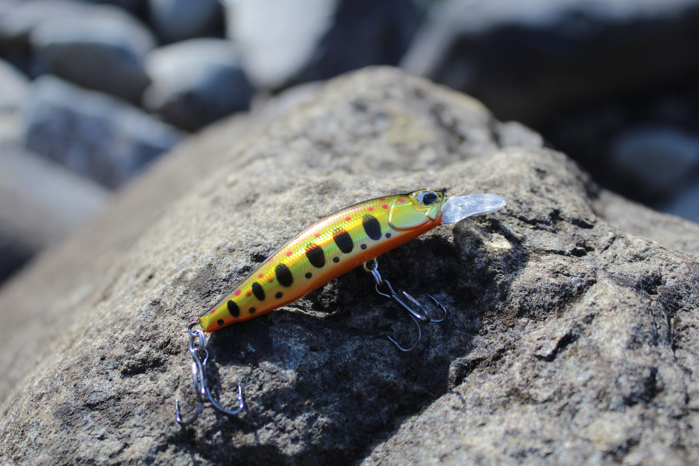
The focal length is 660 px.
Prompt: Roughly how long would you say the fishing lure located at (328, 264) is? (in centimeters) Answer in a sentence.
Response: End to end, the fishing lure located at (328, 264) spans about 9.3 centimeters.

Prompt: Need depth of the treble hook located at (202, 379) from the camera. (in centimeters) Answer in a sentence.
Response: The z-distance from the camera to the treble hook located at (202, 379) is 15.5 centimeters.

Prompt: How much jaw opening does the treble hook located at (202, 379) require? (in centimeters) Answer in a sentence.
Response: To fit around the treble hook located at (202, 379), the fingers should spread 1.6 centimeters.

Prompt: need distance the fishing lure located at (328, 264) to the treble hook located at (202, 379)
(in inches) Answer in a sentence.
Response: The segment joining the fishing lure located at (328, 264) and the treble hook located at (202, 379) has a length of 1.6 inches.

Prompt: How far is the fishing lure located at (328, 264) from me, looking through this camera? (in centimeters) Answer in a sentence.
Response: The distance between the lens and the fishing lure located at (328, 264) is 16.2 centimeters.

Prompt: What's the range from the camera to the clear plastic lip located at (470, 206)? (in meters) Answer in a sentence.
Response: The depth of the clear plastic lip located at (470, 206) is 0.169 meters.

